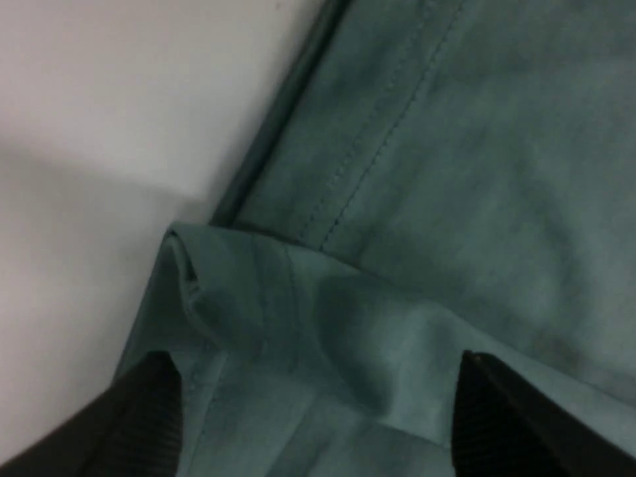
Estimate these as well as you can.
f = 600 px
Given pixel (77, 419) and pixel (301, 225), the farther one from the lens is pixel (301, 225).
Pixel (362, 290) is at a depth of 14 cm.
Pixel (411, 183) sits 14 cm from the camera.
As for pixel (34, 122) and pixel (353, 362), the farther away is pixel (353, 362).
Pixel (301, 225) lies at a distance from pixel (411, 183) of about 3 cm.
